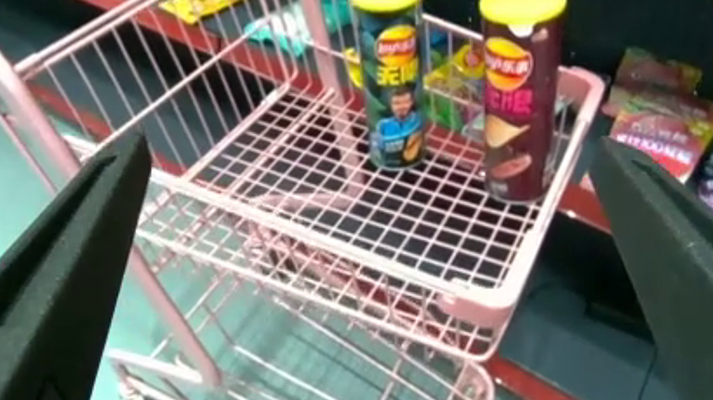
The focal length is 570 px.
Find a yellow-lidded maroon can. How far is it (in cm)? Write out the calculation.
Position in the image: (524, 6)
Opposite edges: (484, 92), (555, 92)
Apparent size = 555 - 484 = 71 px
True size: about 6.1 cm
Depth = focal length * true size / apparent size = 570 * 6.1 / 71 = 49.0 cm
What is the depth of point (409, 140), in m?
0.62
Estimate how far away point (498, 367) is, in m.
0.99
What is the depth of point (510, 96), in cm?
50.1
